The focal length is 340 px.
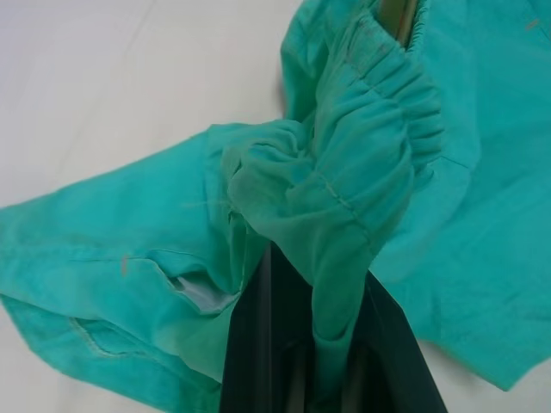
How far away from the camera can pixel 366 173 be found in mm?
60

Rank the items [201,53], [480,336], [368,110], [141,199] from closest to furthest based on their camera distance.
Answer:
[368,110]
[480,336]
[141,199]
[201,53]

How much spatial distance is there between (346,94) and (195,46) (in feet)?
0.846

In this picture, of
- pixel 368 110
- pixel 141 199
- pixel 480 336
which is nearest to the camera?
pixel 368 110

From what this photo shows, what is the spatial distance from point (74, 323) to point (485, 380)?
19.7 cm

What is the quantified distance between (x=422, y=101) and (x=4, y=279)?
0.687ft

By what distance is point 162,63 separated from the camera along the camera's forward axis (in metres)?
0.280

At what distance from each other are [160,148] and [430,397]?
226 mm

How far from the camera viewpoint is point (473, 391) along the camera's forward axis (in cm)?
15.0

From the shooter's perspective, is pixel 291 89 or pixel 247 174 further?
pixel 291 89

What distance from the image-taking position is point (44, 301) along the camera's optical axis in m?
0.169

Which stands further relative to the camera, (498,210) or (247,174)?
(498,210)

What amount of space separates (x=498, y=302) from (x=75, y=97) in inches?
12.54

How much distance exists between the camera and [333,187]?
62 millimetres

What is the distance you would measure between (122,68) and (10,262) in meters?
0.180

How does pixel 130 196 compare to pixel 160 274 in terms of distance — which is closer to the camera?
pixel 160 274

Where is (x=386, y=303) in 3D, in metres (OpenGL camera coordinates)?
(0.020, -0.018, -0.062)

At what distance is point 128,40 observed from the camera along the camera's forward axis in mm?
298

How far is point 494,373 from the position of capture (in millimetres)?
147

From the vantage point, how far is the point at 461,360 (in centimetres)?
15.0

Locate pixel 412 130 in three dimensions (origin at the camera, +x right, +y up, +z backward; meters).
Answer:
(0.026, 0.015, -0.064)

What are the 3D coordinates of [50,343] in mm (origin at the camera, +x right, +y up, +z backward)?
(-115, -69, -170)

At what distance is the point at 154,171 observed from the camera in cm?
20.7
